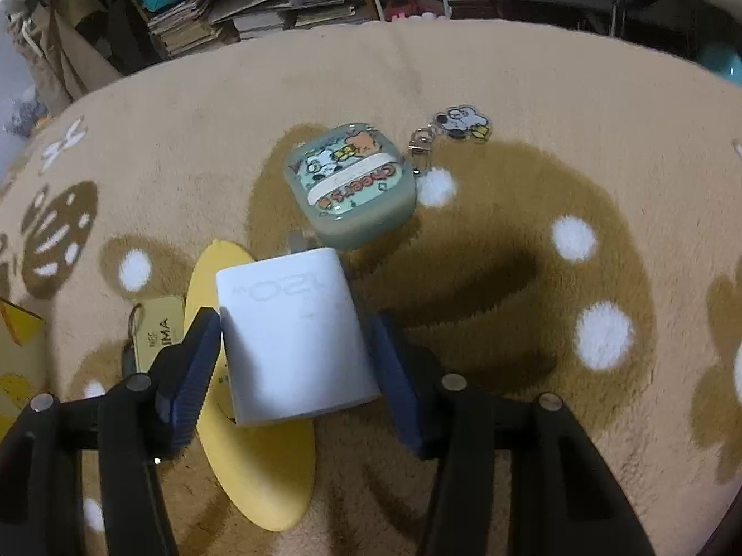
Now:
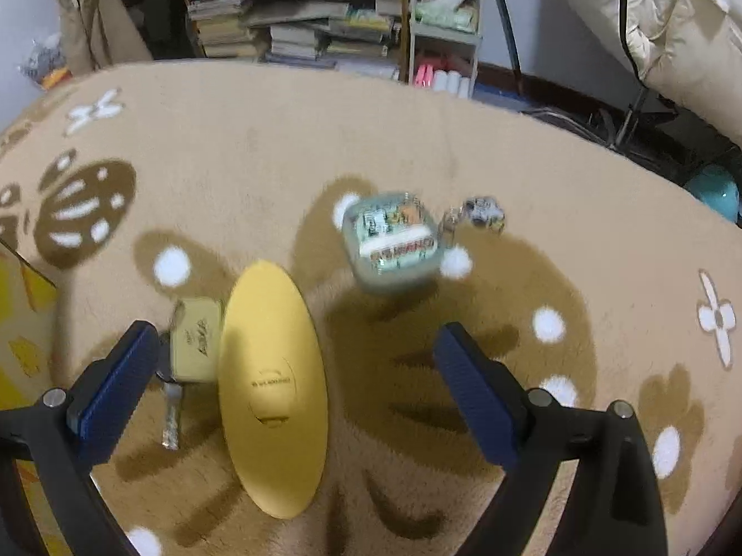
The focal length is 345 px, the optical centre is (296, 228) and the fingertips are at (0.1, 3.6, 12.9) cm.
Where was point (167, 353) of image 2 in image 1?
[133, 360]
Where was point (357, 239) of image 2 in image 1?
[303, 188]
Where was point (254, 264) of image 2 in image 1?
[208, 246]
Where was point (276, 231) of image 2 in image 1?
[229, 205]
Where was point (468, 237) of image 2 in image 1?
[447, 154]
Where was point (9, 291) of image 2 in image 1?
out of view
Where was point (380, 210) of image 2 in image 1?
[326, 149]
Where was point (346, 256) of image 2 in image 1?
[300, 211]
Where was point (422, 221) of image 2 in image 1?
[378, 148]
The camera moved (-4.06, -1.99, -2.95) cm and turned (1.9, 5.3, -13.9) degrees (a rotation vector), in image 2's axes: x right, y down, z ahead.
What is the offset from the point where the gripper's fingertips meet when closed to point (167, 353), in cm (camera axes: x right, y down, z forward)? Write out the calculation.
In image 1: (133, 360)
Lens distortion: too large to triangulate
Depth ~ 17.1 cm
Right of the camera ~ -7.0 cm
Down from the camera ~ 6.8 cm
Offset = (right, down, depth) - fingertips = (-7.0, 6.8, 17.1) - (0.1, 3.6, 12.9) = (-7.1, 3.2, 4.2) cm
Is that point where the fingertips would close? no
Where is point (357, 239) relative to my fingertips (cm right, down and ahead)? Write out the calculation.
In image 1: (303, 188)
Lens distortion: small
Corrected for the turn = (303, 188) rotated by (-1.9, -5.3, 13.9) degrees = (279, 198)
Parallax in x = 279 - 357 = -78 px
Pixels from centre = 279 - 296 = -17 px
Depth = (focal length * move right - pixels from centre * move ahead) / parallax = (345 * (-4.06) - (-17) * (-2.95)) / (-78) = (-1400.7 - 50.15) / (-78) = -1450.85 / (-78) = 18.6 cm
Right of the camera = (x - centre x) * depth / focal length = (357 - 296) * 18.6 / 345 = 3.3 cm
Down from the camera = (y - centre y) * depth / focal length = (239 - 228) * 18.6 / 345 = 0.6 cm
Offset = (right, down, depth) - fingertips = (3.3, 0.6, 18.6) - (0.1, 3.6, 12.9) = (3.2, -3.0, 5.7) cm
Is that point where the fingertips would close? no
